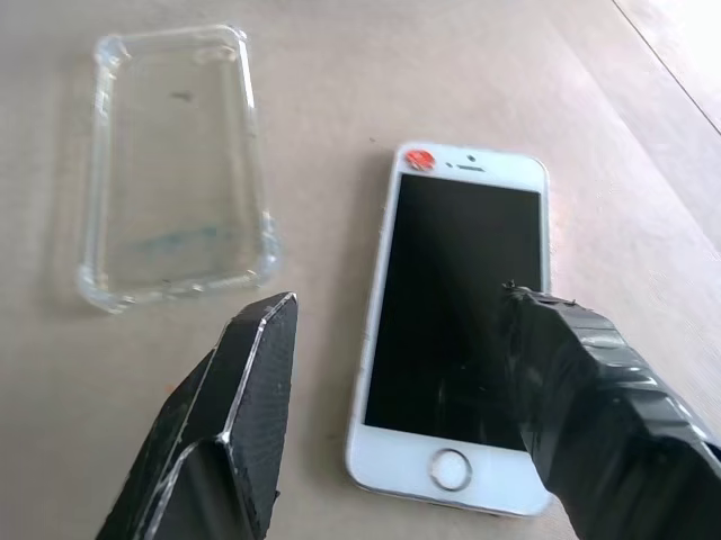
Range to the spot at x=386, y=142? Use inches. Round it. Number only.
7

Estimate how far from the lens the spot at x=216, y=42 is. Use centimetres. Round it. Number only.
19

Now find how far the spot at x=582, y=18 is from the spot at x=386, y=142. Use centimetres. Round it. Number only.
13

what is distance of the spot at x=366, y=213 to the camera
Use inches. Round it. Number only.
6

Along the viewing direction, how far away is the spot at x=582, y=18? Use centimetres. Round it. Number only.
21

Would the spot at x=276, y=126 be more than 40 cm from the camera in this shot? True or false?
false

